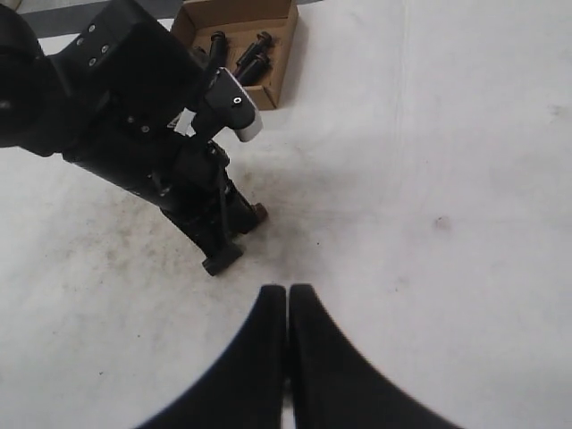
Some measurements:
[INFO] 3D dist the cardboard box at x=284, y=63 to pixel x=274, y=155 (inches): 5
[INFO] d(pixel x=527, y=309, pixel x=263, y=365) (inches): 13
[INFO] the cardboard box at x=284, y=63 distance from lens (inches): 20
